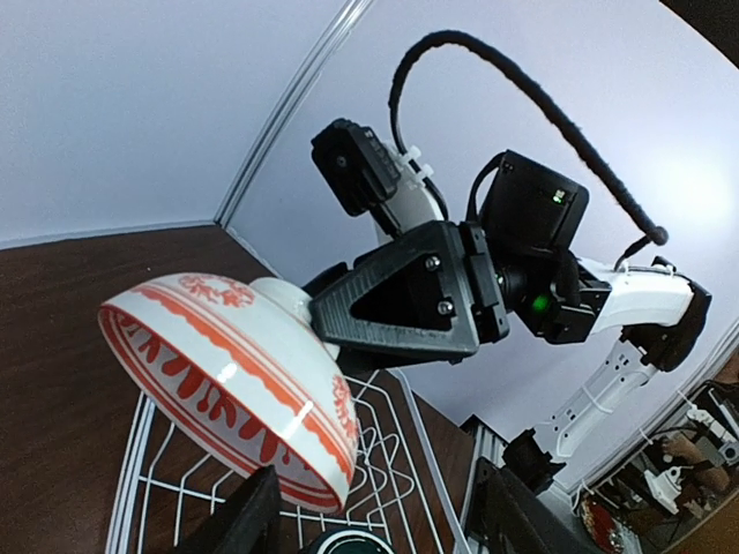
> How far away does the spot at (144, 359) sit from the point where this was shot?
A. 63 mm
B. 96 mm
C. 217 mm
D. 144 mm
D
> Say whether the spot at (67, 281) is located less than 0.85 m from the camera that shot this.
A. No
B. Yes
B
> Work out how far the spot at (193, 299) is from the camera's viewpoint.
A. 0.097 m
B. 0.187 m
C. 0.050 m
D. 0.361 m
A
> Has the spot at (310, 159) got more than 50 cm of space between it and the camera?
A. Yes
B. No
A
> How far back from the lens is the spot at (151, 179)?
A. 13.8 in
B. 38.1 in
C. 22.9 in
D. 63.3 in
C
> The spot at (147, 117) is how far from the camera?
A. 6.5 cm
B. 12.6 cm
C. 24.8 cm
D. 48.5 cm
D
